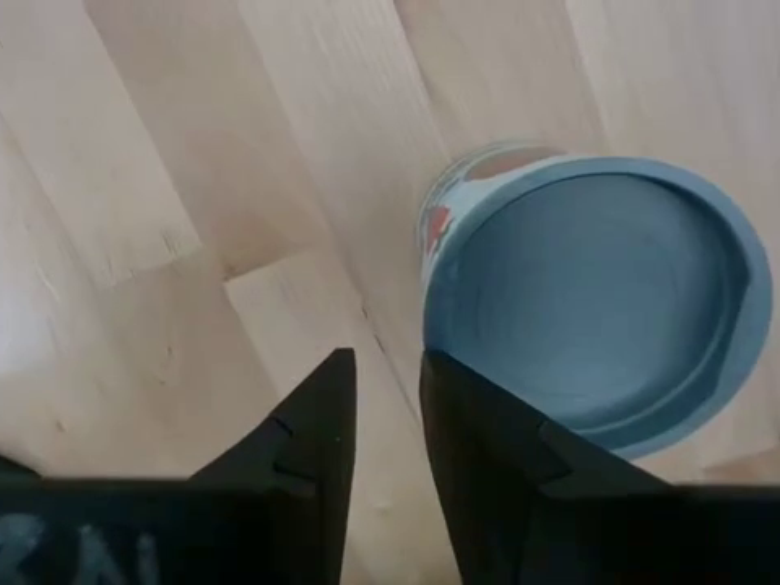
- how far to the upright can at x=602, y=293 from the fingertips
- 4.9 cm.
